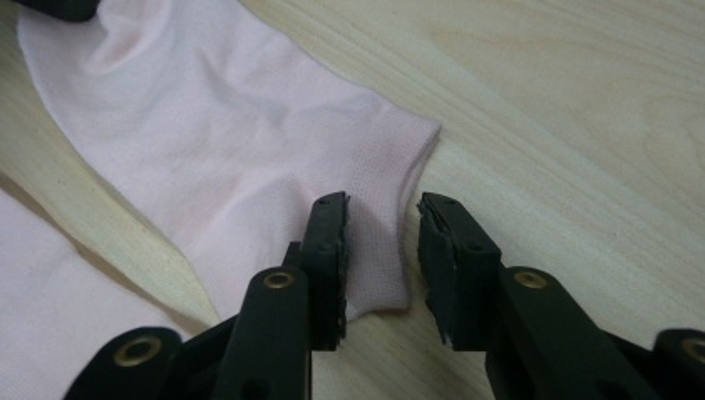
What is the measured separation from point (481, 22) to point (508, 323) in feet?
0.374

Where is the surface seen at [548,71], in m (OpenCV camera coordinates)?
(0.068, -0.045, 0.125)

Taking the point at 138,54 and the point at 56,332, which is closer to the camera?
the point at 56,332

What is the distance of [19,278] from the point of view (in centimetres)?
12.1

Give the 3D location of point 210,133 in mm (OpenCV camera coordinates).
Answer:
(-51, -24, 130)

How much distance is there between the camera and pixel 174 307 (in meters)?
0.116

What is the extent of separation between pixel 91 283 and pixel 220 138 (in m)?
0.064

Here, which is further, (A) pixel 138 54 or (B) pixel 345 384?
(A) pixel 138 54

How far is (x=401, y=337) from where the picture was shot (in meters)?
0.107

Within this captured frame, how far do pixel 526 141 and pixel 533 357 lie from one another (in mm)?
84

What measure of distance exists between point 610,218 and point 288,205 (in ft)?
0.320

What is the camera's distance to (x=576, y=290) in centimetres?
10.5

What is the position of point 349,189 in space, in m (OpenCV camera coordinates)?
(-0.001, -0.003, 0.108)

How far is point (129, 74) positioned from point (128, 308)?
0.297 feet

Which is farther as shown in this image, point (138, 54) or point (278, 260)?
point (138, 54)

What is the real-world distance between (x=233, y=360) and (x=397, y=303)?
0.215 feet

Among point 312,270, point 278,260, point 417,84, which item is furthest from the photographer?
point 417,84

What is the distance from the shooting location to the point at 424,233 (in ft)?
0.292

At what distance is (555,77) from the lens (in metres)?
0.124

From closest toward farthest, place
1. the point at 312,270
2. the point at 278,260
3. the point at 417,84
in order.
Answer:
1. the point at 312,270
2. the point at 278,260
3. the point at 417,84

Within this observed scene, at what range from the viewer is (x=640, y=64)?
122 millimetres

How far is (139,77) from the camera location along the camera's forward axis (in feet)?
0.467

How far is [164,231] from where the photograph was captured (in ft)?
0.405
